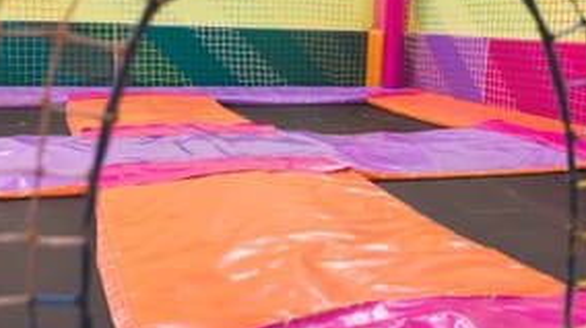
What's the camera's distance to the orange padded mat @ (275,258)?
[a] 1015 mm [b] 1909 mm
[b]
